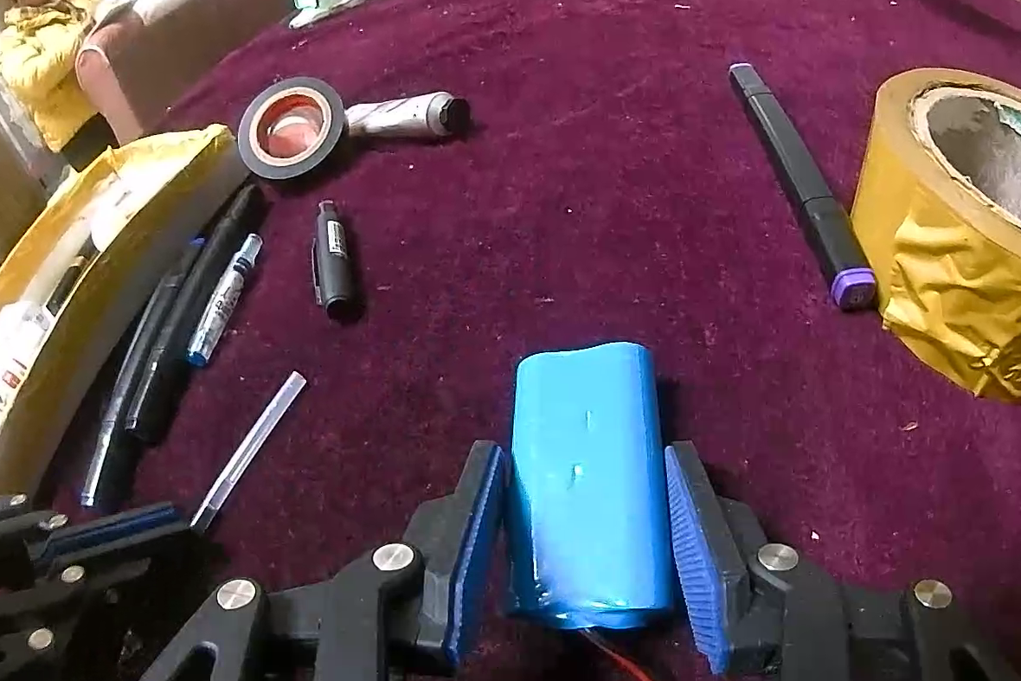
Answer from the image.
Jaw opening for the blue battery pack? 1.3 in.
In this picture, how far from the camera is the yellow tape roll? 3.7 in.
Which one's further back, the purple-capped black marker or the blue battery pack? The purple-capped black marker.
